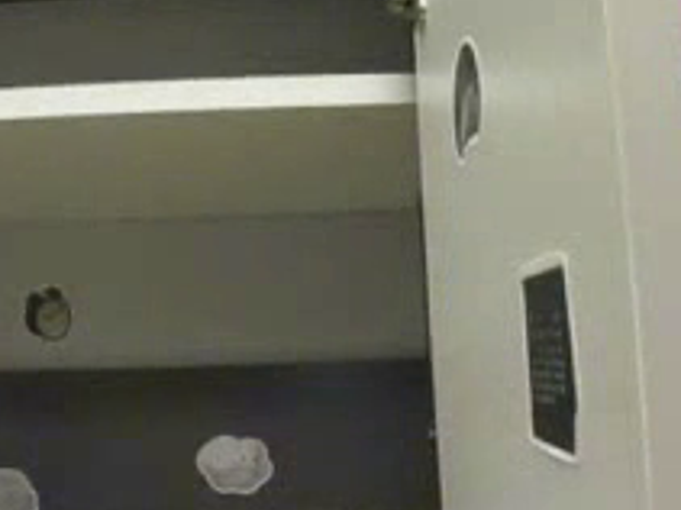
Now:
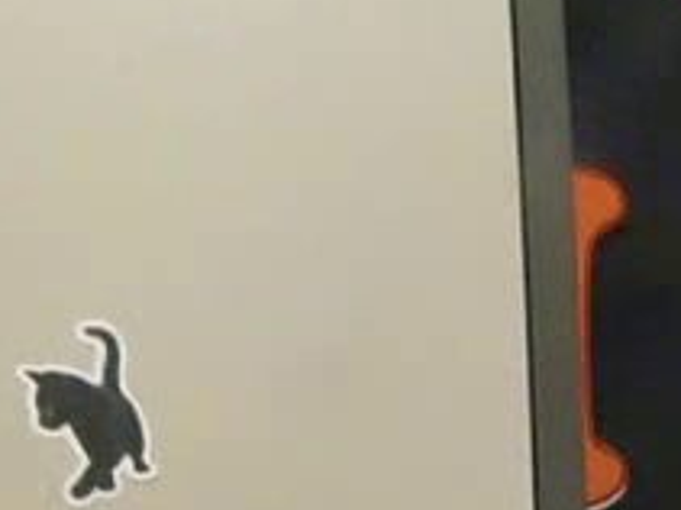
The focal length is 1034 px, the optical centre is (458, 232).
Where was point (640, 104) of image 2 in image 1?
hidden
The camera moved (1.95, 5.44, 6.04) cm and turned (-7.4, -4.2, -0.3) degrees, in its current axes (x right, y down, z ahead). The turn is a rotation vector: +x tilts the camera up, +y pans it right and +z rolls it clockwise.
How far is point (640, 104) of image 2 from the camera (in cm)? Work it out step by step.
Same point in image 1: hidden, so can't triangulate
Depth: about 76.7 cm
